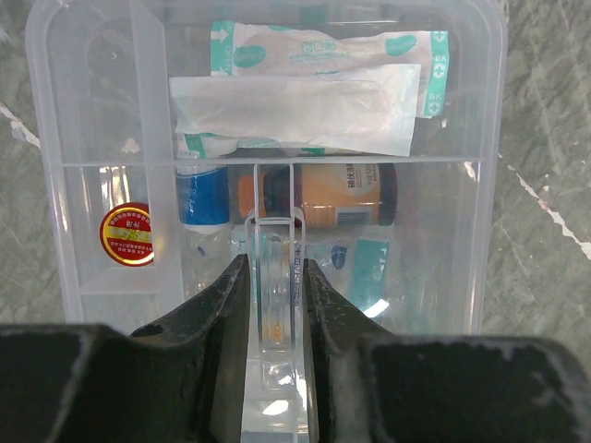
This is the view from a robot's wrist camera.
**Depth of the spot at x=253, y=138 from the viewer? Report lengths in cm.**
About 13.2 cm.

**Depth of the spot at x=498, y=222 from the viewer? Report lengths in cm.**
About 26.7 cm.

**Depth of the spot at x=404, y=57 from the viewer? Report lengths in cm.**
About 12.8 cm.

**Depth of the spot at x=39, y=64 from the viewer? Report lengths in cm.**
About 24.2 cm.

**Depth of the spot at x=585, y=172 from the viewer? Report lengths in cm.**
About 25.9 cm.

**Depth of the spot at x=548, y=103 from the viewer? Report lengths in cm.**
About 24.9 cm.

